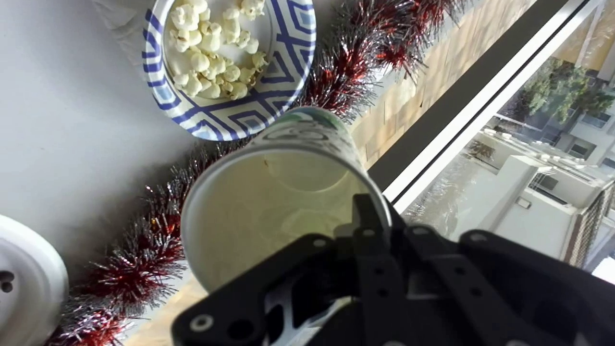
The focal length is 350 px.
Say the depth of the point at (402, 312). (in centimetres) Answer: 7.9
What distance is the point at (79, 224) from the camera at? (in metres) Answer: 0.300
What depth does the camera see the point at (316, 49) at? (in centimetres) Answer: 35.3
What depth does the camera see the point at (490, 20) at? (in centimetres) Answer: 58.0
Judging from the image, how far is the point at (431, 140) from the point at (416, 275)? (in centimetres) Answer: 52.4
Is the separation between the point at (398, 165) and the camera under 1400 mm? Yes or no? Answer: yes
